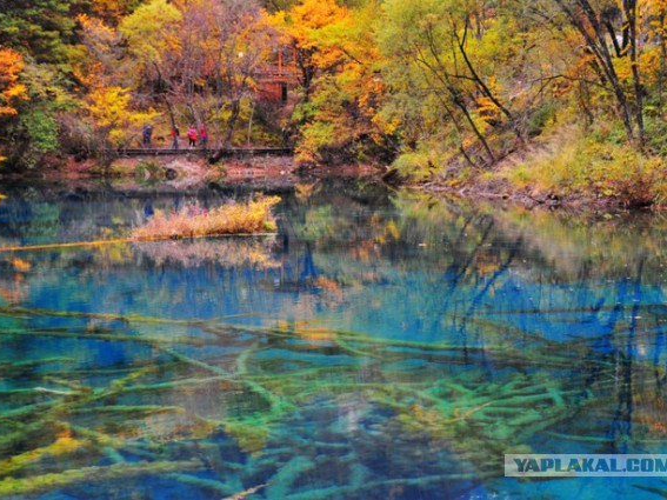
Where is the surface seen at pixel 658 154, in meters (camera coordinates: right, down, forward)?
(9.25, -2.71, 21.30)

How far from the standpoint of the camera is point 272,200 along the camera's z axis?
18.1 meters

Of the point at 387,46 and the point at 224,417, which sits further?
the point at 387,46

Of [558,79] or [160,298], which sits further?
[558,79]

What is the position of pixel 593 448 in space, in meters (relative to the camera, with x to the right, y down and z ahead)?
(1.74, 1.33, 5.00)

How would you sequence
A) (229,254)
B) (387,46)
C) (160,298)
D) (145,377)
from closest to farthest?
1. (145,377)
2. (160,298)
3. (229,254)
4. (387,46)

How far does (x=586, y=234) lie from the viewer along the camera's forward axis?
1593cm

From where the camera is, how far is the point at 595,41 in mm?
23105

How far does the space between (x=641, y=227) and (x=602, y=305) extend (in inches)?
335

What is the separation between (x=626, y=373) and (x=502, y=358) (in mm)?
1104

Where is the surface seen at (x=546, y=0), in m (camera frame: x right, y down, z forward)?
(6.70, -7.85, 23.50)

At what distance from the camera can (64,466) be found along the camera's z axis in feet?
15.8

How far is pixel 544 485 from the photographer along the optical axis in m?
4.54

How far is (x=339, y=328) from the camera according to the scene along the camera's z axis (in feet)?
27.3

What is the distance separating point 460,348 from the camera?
294 inches

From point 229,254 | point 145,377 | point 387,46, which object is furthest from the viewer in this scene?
point 387,46

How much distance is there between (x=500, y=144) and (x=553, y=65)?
5090mm

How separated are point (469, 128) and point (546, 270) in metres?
21.7

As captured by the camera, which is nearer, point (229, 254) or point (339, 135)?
point (229, 254)

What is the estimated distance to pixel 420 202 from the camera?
26100 millimetres

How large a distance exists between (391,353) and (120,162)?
129 feet

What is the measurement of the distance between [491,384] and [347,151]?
43.0 meters

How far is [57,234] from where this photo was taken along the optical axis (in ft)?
58.2
